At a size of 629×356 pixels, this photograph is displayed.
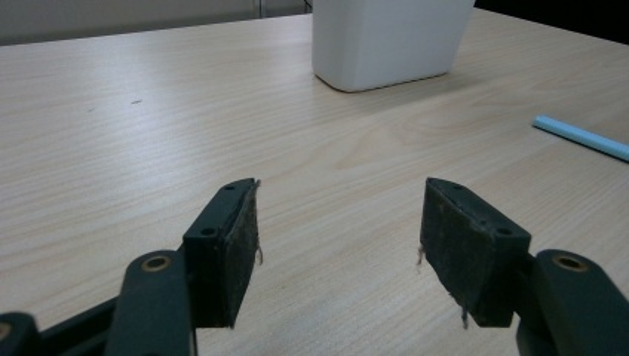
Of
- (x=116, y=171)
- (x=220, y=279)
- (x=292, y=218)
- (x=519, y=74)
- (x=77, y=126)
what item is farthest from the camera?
(x=519, y=74)

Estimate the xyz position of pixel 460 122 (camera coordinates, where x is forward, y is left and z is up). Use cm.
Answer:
(25.5, -11.6, 4.4)

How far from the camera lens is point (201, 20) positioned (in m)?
1.44

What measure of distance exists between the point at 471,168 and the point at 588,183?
7.3 cm

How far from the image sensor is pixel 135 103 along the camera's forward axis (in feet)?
0.84

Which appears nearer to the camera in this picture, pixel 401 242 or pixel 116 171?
pixel 401 242

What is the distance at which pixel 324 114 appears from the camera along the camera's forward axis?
255 millimetres

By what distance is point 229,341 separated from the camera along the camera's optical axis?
0.12 m

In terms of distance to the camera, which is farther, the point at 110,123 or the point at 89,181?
the point at 110,123

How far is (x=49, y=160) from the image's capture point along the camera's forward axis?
19.7 cm

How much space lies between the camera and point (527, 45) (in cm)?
41.6

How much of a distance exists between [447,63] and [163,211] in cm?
28.7

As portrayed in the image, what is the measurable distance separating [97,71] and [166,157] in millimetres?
170

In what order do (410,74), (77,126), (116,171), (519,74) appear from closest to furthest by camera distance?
(116,171)
(77,126)
(410,74)
(519,74)

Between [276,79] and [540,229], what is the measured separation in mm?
239

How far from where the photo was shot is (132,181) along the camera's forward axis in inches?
7.29

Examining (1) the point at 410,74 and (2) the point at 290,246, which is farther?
(1) the point at 410,74

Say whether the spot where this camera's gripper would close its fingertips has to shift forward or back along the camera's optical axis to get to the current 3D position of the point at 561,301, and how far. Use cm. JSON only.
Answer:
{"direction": "back", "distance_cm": 5.9}

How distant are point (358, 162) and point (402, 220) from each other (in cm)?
5.3

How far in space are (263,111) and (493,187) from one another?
17.1 cm

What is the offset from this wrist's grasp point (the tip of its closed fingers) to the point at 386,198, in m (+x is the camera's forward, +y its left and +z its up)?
(0.071, -0.031, -0.004)

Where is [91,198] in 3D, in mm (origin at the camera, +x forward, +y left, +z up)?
(174, 122, -11)

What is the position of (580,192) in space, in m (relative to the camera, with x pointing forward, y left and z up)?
(0.196, -0.163, -0.009)

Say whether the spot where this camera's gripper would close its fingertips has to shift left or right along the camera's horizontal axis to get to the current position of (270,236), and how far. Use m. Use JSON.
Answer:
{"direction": "left", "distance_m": 0.031}

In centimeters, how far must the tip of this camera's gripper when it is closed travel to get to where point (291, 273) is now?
5.1

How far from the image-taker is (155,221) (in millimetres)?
164

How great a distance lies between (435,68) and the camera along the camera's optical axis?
0.31 m
